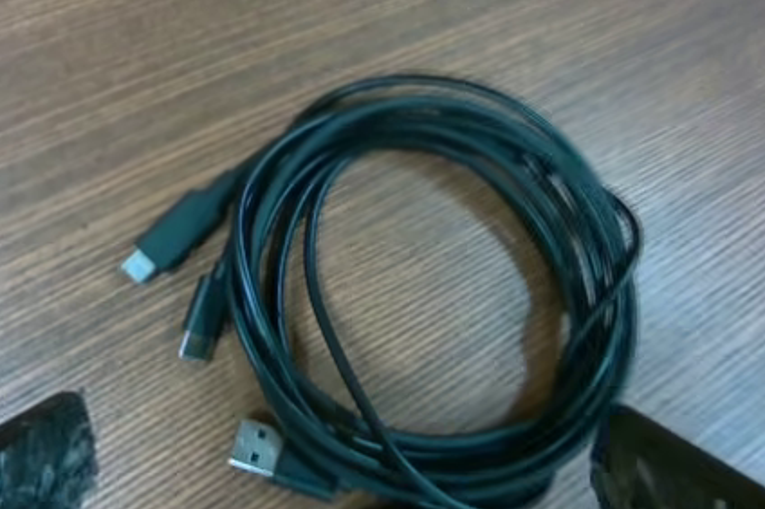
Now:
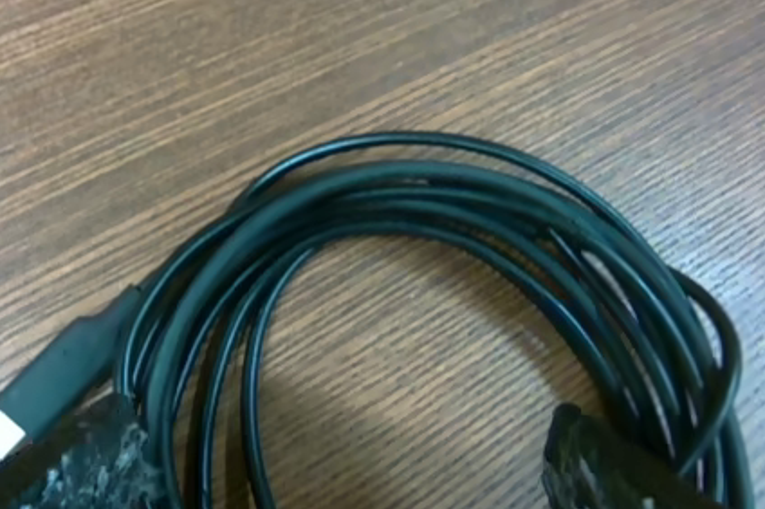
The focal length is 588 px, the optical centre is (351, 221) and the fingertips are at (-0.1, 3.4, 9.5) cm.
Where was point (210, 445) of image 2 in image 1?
[283, 282]
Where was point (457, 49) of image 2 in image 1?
[462, 15]
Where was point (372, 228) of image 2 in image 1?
[398, 143]
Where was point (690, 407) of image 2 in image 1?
[606, 276]
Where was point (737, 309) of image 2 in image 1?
[646, 221]
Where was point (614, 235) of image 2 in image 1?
[570, 159]
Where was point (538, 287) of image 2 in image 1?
[514, 195]
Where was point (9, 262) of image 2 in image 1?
[129, 148]
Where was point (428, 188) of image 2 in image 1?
[440, 118]
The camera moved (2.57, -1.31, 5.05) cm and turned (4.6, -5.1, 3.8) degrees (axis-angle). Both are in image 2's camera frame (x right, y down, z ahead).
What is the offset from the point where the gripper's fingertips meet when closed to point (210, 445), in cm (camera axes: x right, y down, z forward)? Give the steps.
In image 1: (283, 282)
Lens distortion: small
Corrected for the turn = (283, 282) rotated by (-4.6, 5.1, -3.8) degrees = (341, 332)
Disparity in x = 341 − 210 = 131 px
Pixels from centre = 341 − 351 = -10 px
Depth = (focal length × move right − pixels from centre × move ahead) / disparity = (588 × 2.57 − (-10) × 5.05) / 131 = (1511.16 − (-50.5)) / 131 = 1561.66 / 131 = 11.9 cm
Right of the camera = (x − centre x) × depth / focal length = (210 − 351) × 11.9 / 588 = -2.9 cm
Down from the camera = (y − centre y) × depth / focal length = (445 − 221) × 11.9 / 588 = 4.5 cm
From the fingertips = (right, down, depth) − fingertips = (-2.9, 4.5, 11.9) − (-0.1, 3.4, 9.5) = (-2.8, 1.1, 2.4) cm
Between the fingers? no
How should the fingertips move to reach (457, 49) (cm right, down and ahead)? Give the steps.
In image 1: (462, 15)
Lens distortion: small
Corrected for the turn = (462, 15) rotated by (-4.6, 5.1, -3.8) degrees = (501, 55)
Disparity in x = 501 − 457 = 44 px
Pixels from centre = 501 − 351 = 150 px
Depth = (focal length × move right − pixels from centre × move ahead) / disparity = (588 × 2.57 − 150 × 5.05) / 44 = (1511.16 − 757.5) / 44 = 753.66 / 44 = 17.1 cm
Right of the camera = (x − centre x) × depth / focal length = (457 − 351) × 17.1 / 588 = 3.1 cm
Down from the camera = (y − centre y) × depth / focal length = (49 − 221) × 17.1 / 588 = -5.0 cm
From the fingertips = (right, down, depth) − fingertips = (3.1, -5.0, 17.1) − (-0.1, 3.4, 9.5) = (3.2, -8.4, 7.6) cm
Between the fingers? no
